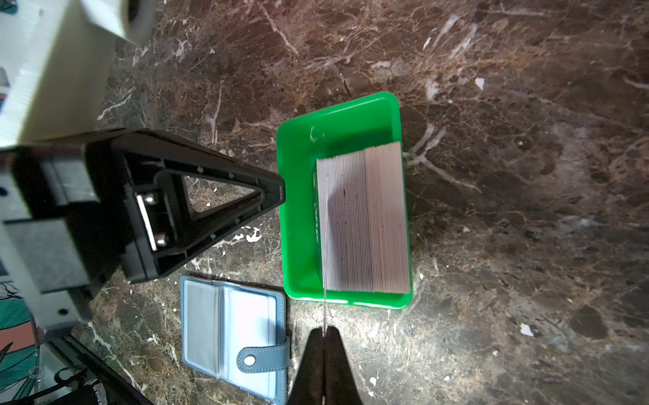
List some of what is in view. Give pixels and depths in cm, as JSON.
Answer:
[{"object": "green tray", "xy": [298, 210], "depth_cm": 19.2}]

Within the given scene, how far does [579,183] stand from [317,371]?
0.592ft

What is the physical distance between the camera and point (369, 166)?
143 mm

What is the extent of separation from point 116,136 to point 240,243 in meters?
0.167

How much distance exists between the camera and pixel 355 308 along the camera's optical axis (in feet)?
0.640

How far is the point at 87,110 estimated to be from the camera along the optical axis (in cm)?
10.9

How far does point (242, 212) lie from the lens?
0.133m

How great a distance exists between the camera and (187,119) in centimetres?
29.6

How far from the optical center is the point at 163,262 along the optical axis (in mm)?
118

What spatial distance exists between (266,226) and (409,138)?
6.14 inches

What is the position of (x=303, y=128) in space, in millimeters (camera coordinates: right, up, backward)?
(-15, 61, -181)

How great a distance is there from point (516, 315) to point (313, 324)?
0.504 feet

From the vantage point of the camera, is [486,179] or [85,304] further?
[486,179]

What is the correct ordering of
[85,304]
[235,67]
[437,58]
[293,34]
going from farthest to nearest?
1. [235,67]
2. [293,34]
3. [437,58]
4. [85,304]

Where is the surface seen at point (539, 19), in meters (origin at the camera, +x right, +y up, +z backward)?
(0.138, 0.114, -0.145)

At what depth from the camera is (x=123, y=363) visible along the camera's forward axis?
357 millimetres

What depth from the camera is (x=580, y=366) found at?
0.442 feet

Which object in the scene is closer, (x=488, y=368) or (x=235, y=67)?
(x=488, y=368)
